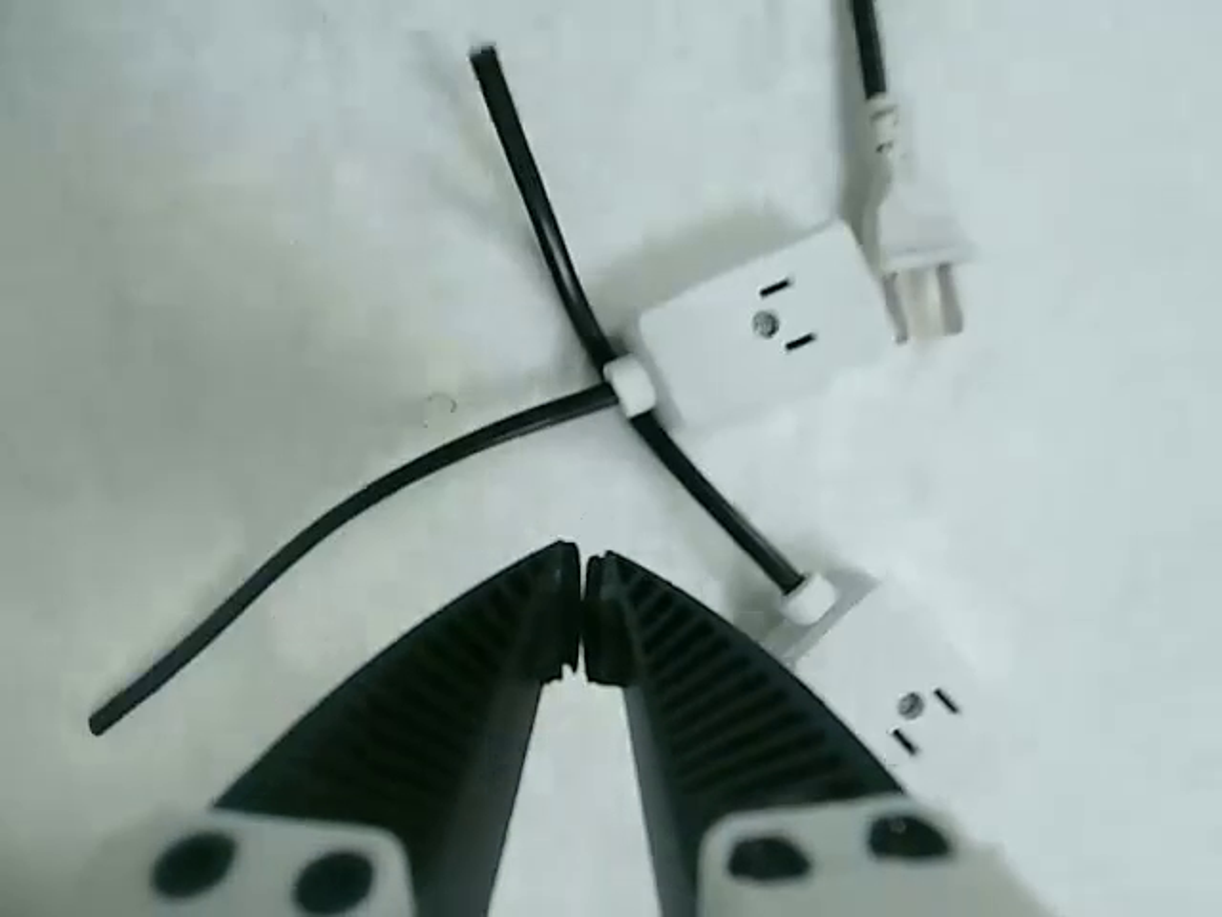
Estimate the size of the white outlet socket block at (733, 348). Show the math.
Actual size ≈ 5.1 cm
Edge pixels: (656, 385), (876, 283)
Size in pixels = √((876 - 656)² + (385 - 283)²) = 242 px
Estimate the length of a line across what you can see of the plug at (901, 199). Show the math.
Actual size ≈ 5.5 cm
Edge pixels: (868, 100), (946, 333)
Size in pixels = √((946 - 868)² + (333 - 100)²) = 246 px
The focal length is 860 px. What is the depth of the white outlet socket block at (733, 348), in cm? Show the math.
Distance = focal length × actual size / size in pixels = 860 × 5.1 / 242 = 18.1 cm
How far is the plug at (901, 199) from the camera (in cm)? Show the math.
Distance = focal length × actual size / size in pixels = 860 × 5.5 / 246 = 19.2 cm
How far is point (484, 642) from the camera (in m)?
0.107
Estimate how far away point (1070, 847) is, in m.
0.209
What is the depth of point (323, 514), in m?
0.189
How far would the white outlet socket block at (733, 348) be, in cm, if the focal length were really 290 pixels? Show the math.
Distance = focal length × actual size / size in pixels = 290 × 5.1 / 242 = 6.1 cm
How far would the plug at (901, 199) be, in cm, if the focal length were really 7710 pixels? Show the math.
Distance = focal length × actual size / size in pixels = 7710 × 5.5 / 246 = 172.4 cm
